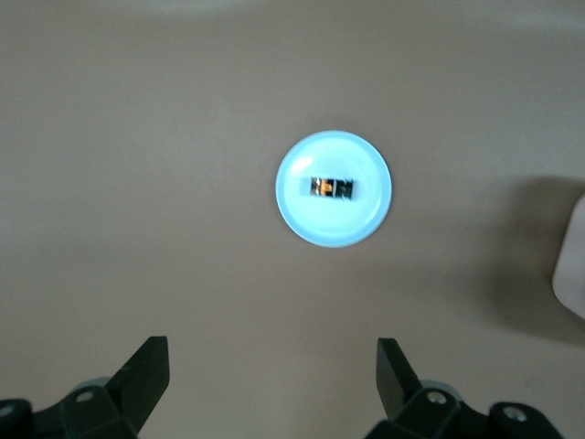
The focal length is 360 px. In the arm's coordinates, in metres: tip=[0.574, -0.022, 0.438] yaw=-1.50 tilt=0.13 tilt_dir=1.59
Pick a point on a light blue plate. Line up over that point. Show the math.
Light blue plate: pixel (327, 221)
Going straight down, the gripper lands at: (323, 239)
Gap right in the picture ≈ 0.008 m
Gap up in the picture ≈ 0.029 m
Picture right, in the arm's axes = (cos(yaw), sin(yaw)) = (cos(-1.50), sin(-1.50)) = (0.071, -0.997)
Picture up, in the arm's axes = (-sin(yaw), cos(yaw)) = (0.997, 0.071)
Move = gap right × picture right + gap up × picture up = 0.008 × (0.071, -0.997) + 0.029 × (0.997, 0.071) = (0.029, -0.006) m
New position = tip + move = (0.574, -0.022) + (0.029, -0.006) = (0.603, -0.028) m
Length of the move = √(0.029² + (-0.006)²) = 0.030 m
Lined up to begin with (within 0.02 m)? 0.030 ≥ 0.02, so no
